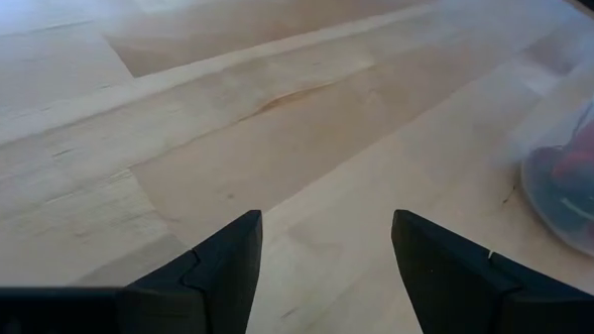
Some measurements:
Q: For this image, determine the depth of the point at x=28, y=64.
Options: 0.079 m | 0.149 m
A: 0.149 m
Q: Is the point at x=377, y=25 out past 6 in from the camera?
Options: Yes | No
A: Yes
